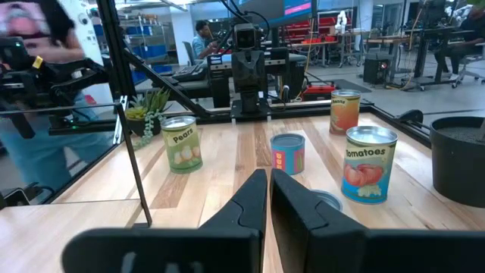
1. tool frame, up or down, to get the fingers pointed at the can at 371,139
Down.
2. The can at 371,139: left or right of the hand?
Right.
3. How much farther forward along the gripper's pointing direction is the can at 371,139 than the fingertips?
22.2 cm.
